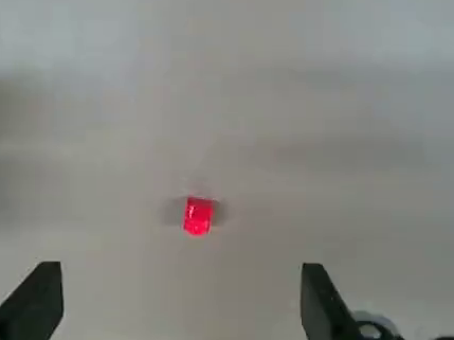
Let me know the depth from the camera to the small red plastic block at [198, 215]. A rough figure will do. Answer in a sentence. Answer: The estimated depth of the small red plastic block at [198, 215] from the camera is 51cm.
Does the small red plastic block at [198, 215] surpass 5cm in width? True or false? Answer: false
